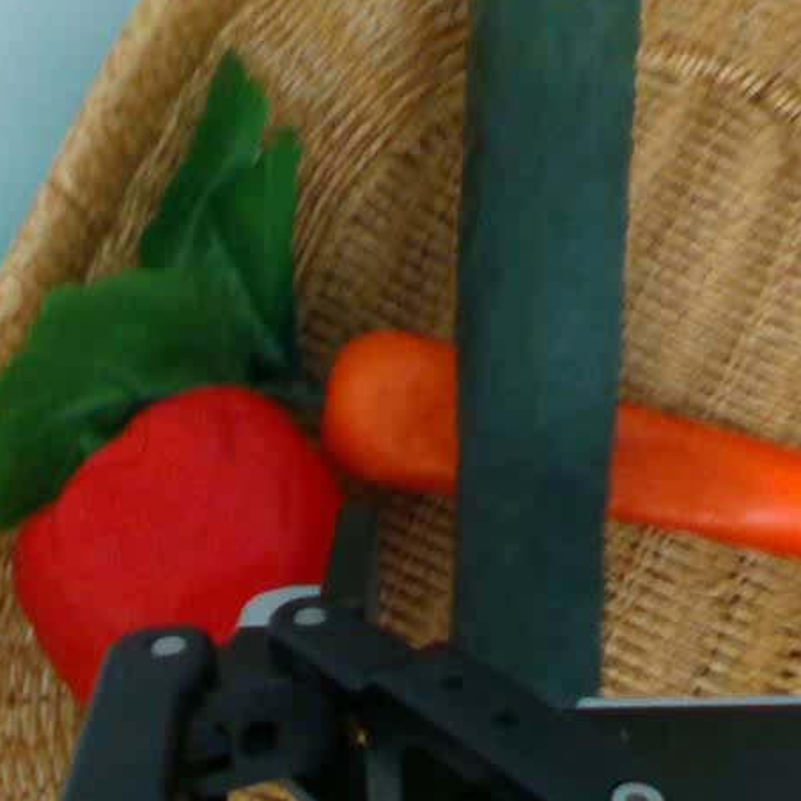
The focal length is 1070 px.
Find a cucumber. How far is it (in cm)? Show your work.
Pixel: (552, 305)
Edge pixels: (457, 335), (621, 344)
Size in the image = √((621 − 457)² + (344 − 335)²) = 164 px
True size ≈ 3.6 cm
Distance = focal length × true size / size in the image = 1070 × 3.6 / 164 = 23.5 cm
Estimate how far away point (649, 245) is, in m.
0.30
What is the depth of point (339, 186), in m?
0.30
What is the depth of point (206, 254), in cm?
28.2
